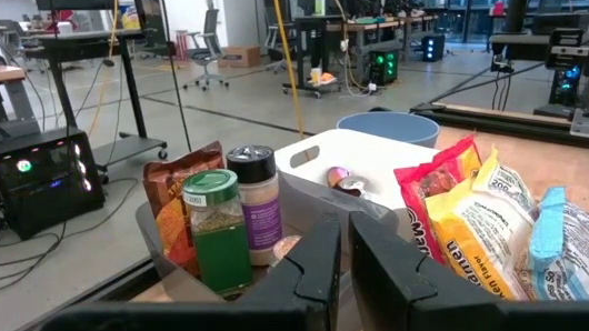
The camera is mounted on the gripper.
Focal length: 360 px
Work out whether the point at 470,39 or the point at 109,122 is the more distant one. Tell me briefly.
The point at 470,39 lies farther out.
Estimate the real-world distance between the point at 427,281 and the point at 100,172. [feet] Tell me briefly.
I'd say 9.1 feet.
Please estimate how far the point at 385,111 lies from the point at 495,239. [feet] Tell me briefly.
I get 1.3 feet.
